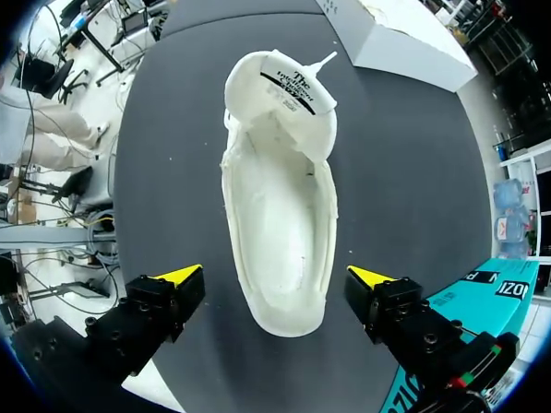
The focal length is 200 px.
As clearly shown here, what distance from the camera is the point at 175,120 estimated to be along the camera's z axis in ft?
0.750

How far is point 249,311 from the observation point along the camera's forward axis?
210mm

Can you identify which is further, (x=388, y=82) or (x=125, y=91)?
(x=125, y=91)

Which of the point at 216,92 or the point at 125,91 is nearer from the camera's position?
the point at 216,92

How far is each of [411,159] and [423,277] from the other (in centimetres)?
17.4

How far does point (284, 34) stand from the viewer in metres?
0.245

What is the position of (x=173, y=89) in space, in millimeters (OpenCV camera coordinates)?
(-160, -180, 234)

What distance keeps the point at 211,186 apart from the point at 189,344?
223mm

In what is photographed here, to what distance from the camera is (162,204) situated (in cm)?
21.9

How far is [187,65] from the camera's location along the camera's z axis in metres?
0.238

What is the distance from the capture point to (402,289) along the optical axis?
0.224 feet

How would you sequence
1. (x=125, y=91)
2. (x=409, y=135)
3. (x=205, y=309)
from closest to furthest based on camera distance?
(x=205, y=309)
(x=409, y=135)
(x=125, y=91)

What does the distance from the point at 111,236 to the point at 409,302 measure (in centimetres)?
115.8

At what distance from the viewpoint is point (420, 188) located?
22.4cm

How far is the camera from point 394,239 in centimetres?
21.8

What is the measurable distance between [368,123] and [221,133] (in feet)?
0.647

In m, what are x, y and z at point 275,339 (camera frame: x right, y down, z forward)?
(0.000, 0.169, 0.206)

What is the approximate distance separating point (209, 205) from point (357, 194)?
17.7 centimetres

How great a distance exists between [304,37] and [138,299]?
0.399m

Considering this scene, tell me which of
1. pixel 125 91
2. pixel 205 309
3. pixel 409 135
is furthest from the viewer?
pixel 125 91

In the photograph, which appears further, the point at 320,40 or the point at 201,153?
the point at 320,40

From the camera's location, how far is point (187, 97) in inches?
9.13

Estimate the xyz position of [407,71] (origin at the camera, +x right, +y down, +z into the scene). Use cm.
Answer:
(23.7, -24.0, 22.6)
